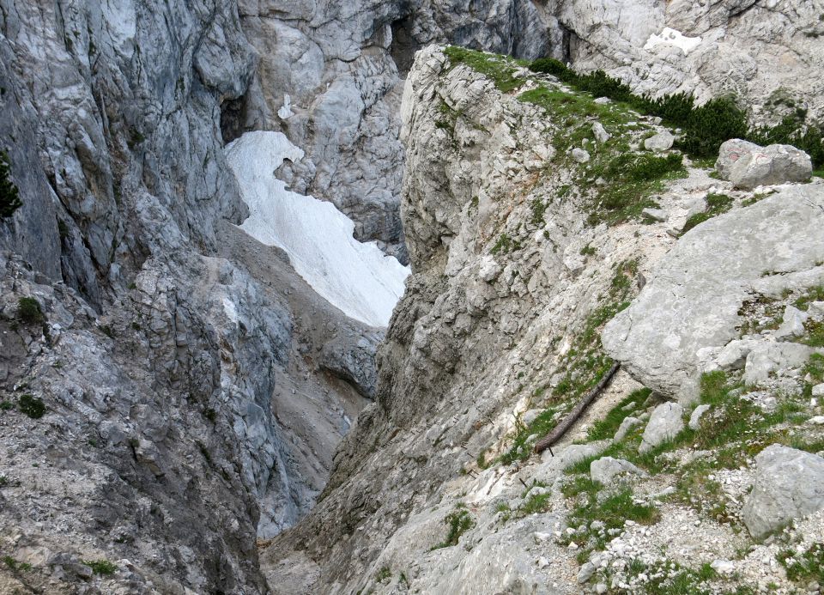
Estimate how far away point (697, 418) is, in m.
8.28
